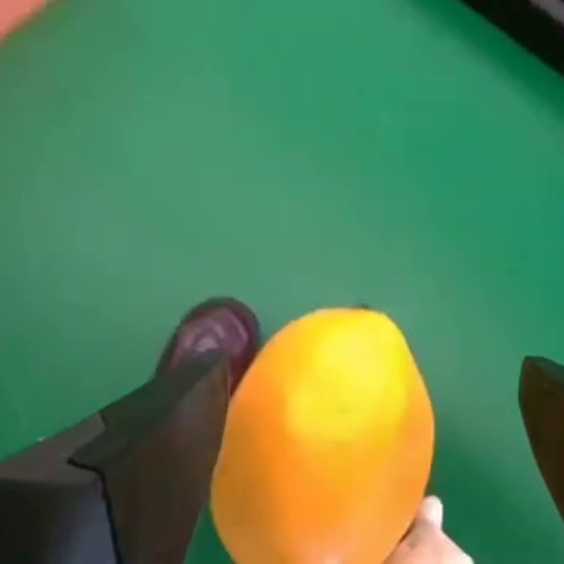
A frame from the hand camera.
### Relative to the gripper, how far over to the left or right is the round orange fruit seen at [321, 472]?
That's 1.3 cm to the left.

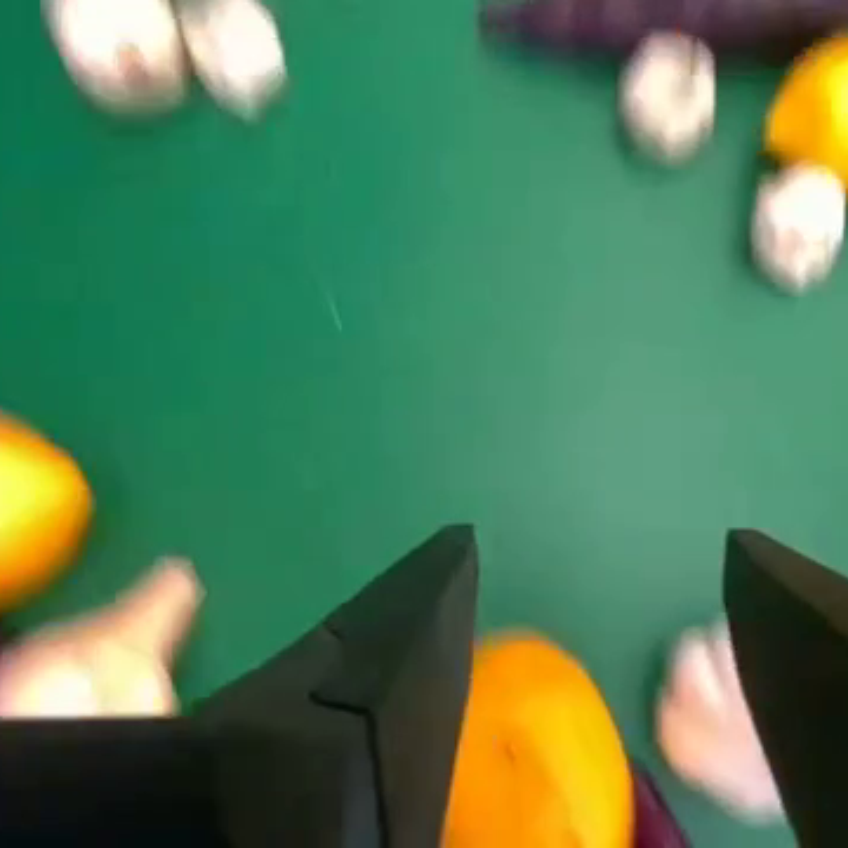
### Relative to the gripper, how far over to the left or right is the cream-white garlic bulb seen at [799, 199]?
That's 7.7 cm to the right.

